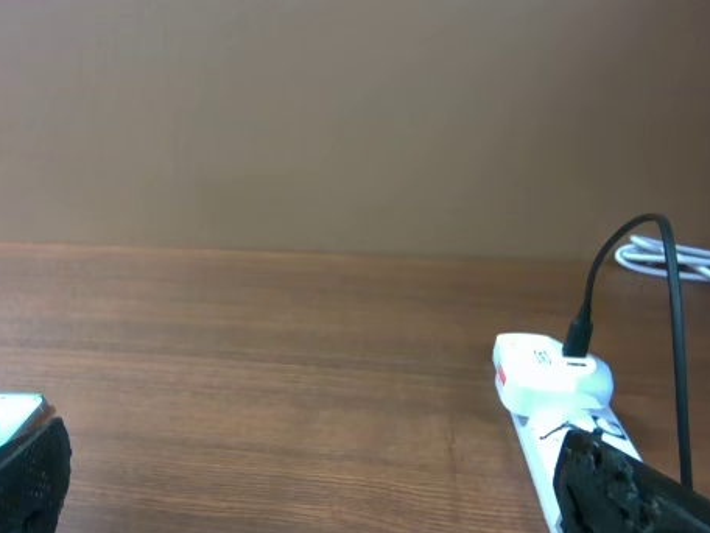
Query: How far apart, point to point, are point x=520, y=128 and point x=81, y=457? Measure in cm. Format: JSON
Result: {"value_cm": 52.8}
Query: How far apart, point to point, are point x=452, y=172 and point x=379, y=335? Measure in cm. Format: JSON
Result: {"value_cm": 23.4}
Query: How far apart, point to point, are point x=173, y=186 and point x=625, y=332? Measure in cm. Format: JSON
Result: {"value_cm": 52.0}
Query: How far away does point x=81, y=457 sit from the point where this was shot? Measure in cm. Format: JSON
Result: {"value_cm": 32.2}
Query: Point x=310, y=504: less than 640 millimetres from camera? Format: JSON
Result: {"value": true}
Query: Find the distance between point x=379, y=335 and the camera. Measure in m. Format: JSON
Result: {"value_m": 0.474}
